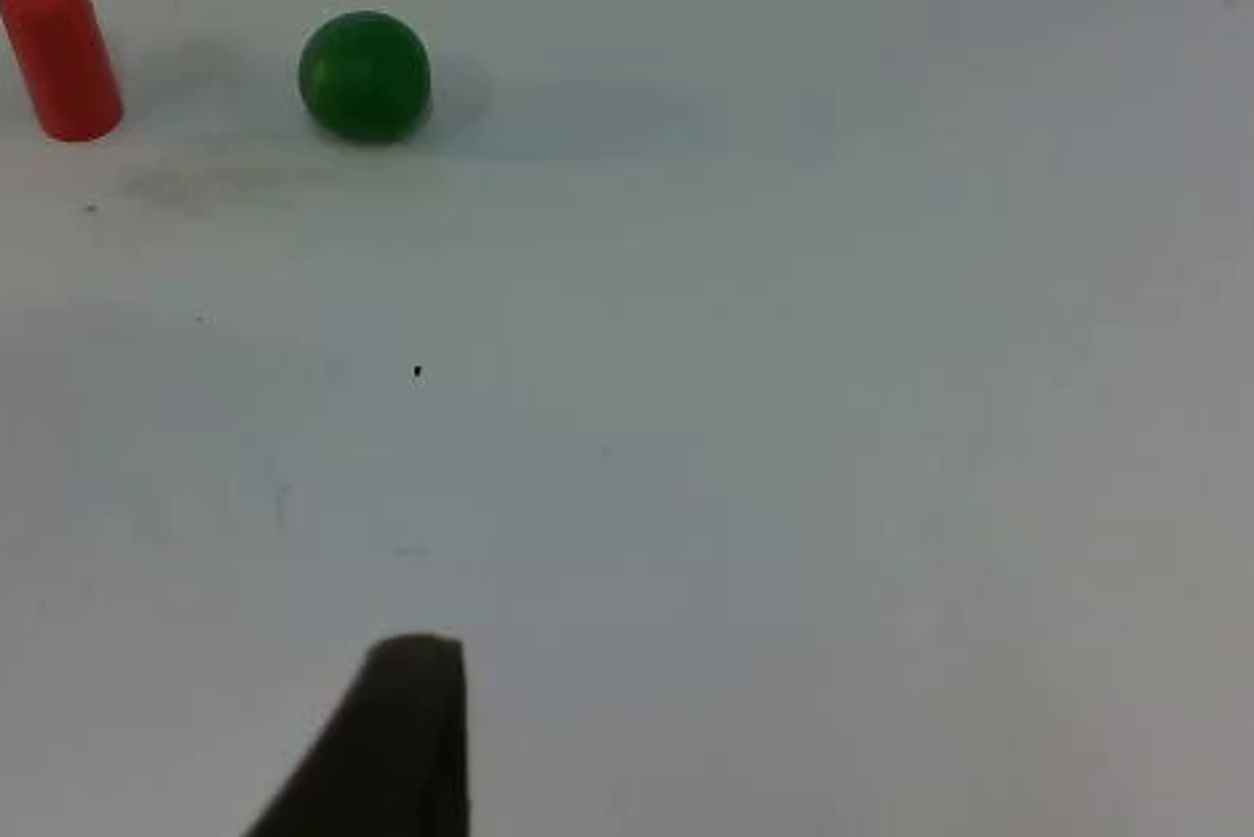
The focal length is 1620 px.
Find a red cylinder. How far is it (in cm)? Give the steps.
Position in the image: (46, 17)
Edge pixels: (20, 61), (101, 33)
Size in pixels = sqrt((101 - 20)**2 + (61 - 33)**2) = 86 px
Physical size ~ 2.7 cm
Depth = focal length * physical size / size in pixels = 1620 * 2.7 / 86 = 50.9 cm
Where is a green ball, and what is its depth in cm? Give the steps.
Position in the image: (362, 60)
Edge pixels: (298, 76), (429, 76)
Size in pixels = 429 - 298 = 131 px
Physical size ~ 4.3 cm
Depth = focal length * physical size / size in pixels = 1620 * 4.3 / 131 = 53.2 cm
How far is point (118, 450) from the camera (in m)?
0.480
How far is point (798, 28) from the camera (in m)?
0.596
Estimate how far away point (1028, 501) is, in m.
0.460
